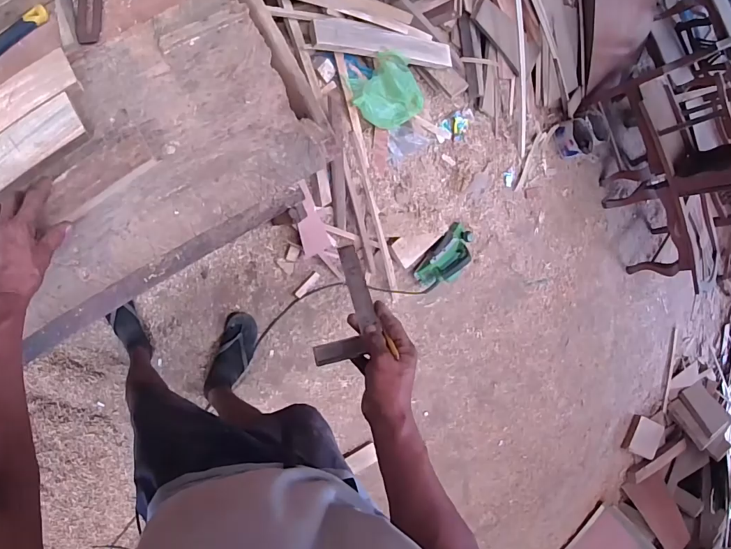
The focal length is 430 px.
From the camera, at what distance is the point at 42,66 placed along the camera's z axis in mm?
421

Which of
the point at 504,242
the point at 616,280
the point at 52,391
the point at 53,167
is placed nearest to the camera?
the point at 53,167

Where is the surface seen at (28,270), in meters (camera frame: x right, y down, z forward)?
(-0.381, -0.002, 0.376)

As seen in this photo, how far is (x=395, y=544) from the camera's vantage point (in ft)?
0.999

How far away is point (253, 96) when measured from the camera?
60.8 centimetres

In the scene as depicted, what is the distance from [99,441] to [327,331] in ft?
2.892

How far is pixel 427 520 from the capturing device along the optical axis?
0.427m

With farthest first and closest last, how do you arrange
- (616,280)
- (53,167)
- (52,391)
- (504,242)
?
(616,280) → (504,242) → (52,391) → (53,167)

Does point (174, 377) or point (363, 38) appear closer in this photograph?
point (363, 38)

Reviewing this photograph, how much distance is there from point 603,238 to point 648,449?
133.0 centimetres

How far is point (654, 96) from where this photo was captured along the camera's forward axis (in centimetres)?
157.7

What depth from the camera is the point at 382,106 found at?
4.061 feet

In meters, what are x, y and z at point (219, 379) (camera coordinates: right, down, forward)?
(-0.448, 0.335, 1.259)

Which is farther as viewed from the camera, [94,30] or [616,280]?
[616,280]

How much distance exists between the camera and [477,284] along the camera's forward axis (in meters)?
1.730

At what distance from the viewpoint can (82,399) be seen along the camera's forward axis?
3.678 feet

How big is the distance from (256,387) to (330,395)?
26.9 centimetres

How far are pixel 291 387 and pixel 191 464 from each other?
883 mm

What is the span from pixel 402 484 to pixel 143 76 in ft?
2.213

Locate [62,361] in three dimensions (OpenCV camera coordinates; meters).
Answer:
(-0.938, 0.287, 1.076)

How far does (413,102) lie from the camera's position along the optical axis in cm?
129.0

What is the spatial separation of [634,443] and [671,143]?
1.685 m

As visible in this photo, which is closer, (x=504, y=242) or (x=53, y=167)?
(x=53, y=167)
